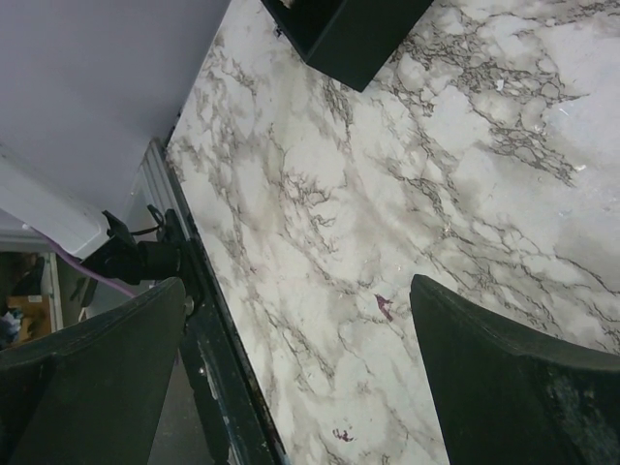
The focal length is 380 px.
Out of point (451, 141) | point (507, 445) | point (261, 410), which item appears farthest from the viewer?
point (261, 410)

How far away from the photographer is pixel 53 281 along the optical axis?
2209mm

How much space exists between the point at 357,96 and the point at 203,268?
1.144 ft

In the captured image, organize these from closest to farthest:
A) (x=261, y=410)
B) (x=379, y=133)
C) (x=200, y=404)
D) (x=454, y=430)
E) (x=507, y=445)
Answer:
(x=507, y=445)
(x=454, y=430)
(x=379, y=133)
(x=261, y=410)
(x=200, y=404)

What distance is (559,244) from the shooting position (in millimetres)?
244

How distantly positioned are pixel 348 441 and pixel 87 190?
728mm

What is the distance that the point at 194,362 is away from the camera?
0.57 m

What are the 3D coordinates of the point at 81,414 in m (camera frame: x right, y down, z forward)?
(-0.050, 0.039, 0.081)

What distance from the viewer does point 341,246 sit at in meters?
0.38

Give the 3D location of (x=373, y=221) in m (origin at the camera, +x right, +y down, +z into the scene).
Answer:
(0.057, -0.012, 0.354)

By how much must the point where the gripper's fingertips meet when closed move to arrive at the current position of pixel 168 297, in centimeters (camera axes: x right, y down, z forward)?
(-4.3, 0.2, -2.0)

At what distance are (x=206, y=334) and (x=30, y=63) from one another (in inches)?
19.79

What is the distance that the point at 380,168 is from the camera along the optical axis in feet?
1.16

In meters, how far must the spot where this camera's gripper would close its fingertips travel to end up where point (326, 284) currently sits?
0.24

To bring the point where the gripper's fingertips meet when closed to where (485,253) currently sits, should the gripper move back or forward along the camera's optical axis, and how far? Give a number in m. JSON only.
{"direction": "forward", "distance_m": 0.128}

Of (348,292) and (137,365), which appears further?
(348,292)

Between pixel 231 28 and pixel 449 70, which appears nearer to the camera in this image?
pixel 449 70

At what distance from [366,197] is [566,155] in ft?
0.54

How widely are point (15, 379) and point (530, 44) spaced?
329 millimetres

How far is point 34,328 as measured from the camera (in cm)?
203.2

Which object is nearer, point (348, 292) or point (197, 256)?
point (348, 292)

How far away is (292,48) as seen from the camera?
0.47 m

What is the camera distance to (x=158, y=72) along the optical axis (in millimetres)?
678

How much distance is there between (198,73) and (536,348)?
756 mm

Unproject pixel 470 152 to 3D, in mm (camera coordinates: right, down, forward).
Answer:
(122, -63, 292)

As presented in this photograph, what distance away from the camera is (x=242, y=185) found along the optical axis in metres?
0.52

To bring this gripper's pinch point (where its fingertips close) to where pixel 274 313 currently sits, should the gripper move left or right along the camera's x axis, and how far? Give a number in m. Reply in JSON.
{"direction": "left", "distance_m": 0.039}
